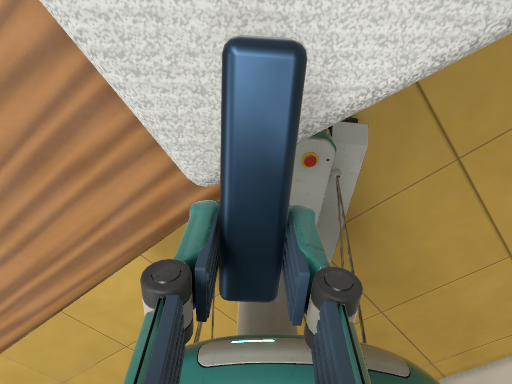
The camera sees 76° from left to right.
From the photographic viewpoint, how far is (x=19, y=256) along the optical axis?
304mm

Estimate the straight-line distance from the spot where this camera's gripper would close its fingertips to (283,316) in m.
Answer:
0.771

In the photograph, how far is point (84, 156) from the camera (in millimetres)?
245

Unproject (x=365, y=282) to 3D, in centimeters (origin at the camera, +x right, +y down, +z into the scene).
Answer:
(49.2, 40.6, 148.3)

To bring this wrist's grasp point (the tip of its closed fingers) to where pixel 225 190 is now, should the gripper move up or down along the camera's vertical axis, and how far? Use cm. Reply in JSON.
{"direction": "up", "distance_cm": 2.3}

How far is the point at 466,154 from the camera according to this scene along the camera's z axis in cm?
111.9

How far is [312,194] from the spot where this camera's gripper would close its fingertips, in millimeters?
829

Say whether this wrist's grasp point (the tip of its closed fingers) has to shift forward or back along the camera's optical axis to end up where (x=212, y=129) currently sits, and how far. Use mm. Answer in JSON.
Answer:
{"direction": "forward", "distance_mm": 61}

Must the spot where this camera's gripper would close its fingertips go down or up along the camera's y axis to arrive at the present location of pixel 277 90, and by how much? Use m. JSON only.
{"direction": "up", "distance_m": 0.053}

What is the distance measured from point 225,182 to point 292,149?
0.084 ft

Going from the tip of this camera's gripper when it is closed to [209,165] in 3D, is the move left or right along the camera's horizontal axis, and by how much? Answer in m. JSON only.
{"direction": "left", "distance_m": 0.028}

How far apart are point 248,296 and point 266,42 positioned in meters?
0.097

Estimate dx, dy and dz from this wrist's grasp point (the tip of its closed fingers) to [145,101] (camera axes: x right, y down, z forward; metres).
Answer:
(-0.060, -0.073, 0.051)

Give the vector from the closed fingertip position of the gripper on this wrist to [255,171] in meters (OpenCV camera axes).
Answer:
(0.002, -0.029, -0.023)

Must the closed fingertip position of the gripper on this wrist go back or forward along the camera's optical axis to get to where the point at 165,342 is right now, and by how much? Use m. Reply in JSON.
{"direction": "back", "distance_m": 0.055}

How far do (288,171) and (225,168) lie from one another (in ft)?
0.071

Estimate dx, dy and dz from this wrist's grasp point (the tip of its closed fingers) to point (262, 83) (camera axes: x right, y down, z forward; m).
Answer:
(0.004, -0.055, -0.036)

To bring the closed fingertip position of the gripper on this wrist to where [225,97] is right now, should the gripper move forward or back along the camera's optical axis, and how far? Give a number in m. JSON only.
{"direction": "back", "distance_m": 0.032}

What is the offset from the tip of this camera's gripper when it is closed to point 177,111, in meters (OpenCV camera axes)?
(-0.043, -0.068, 0.055)

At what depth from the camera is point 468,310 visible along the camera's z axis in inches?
62.83
